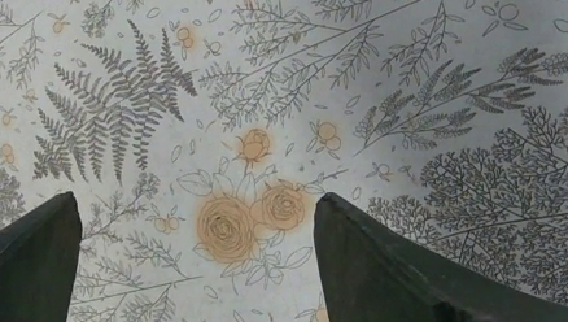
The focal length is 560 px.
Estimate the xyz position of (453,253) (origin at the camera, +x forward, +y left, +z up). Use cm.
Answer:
(30.5, -8.5, -4.7)

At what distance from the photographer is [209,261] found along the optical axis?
358 millimetres

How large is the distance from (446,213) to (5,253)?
0.25 metres

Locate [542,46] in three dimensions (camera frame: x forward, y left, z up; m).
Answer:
(0.279, -0.119, 0.054)

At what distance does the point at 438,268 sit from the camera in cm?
9.7

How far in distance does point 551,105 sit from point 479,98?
3.1 cm

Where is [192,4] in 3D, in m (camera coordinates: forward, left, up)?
(0.341, 0.057, 0.097)

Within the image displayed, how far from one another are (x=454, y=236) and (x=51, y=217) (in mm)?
233

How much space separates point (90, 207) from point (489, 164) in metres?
0.26

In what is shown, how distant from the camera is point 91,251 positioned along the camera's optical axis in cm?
39.2

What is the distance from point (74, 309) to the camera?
0.41 meters

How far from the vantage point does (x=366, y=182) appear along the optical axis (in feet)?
1.04

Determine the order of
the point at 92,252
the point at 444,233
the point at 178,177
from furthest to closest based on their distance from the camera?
the point at 92,252 > the point at 178,177 > the point at 444,233

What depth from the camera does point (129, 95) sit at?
36.5cm

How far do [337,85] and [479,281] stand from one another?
0.23 meters

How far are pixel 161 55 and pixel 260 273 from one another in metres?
0.15

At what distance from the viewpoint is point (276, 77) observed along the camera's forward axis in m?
0.33

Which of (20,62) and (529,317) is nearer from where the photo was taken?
(529,317)

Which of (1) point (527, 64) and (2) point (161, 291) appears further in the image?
(2) point (161, 291)

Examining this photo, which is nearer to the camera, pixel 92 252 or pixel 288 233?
pixel 288 233

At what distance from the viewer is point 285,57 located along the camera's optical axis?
1.063 ft

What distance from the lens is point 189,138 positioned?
35.3 centimetres

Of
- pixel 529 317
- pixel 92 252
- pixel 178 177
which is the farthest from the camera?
pixel 92 252
